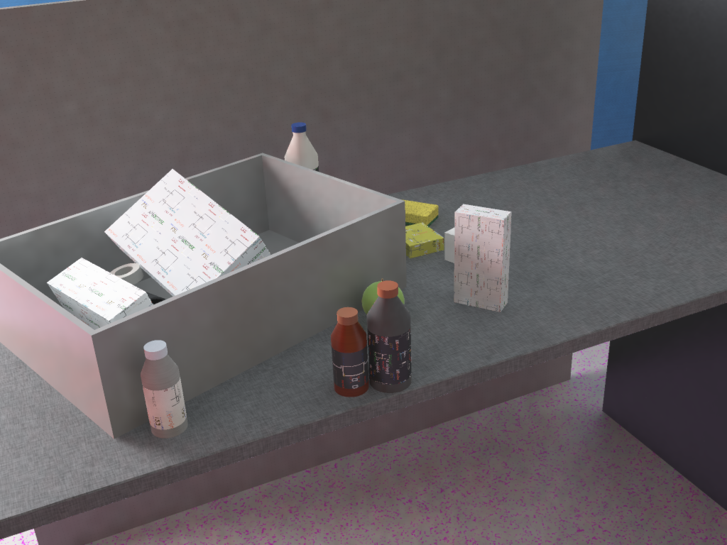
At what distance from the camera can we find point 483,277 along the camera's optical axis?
1.429 metres

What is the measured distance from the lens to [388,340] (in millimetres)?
1205

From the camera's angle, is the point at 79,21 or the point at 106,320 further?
the point at 79,21

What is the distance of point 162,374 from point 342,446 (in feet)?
4.600

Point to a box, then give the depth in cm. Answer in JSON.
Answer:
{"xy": [422, 240], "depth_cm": 164.9}

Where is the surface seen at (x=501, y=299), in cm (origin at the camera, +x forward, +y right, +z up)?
(143.5, 23.6, -4.6)

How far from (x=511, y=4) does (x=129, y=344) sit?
4.658ft

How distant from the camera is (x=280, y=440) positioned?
3.877 feet

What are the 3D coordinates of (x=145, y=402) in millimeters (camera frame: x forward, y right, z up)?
(1194, -311, -184)

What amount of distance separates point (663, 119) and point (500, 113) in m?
0.410

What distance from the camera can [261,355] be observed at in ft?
4.366

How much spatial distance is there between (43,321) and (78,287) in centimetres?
9.7

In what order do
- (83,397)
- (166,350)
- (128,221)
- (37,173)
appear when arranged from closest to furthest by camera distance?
(166,350), (83,397), (128,221), (37,173)

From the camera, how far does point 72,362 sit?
1.191m

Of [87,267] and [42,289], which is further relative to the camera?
[42,289]

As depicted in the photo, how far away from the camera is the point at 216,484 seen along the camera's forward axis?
2.319 m

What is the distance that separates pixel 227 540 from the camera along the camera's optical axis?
7.226ft

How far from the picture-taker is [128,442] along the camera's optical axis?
116.8cm
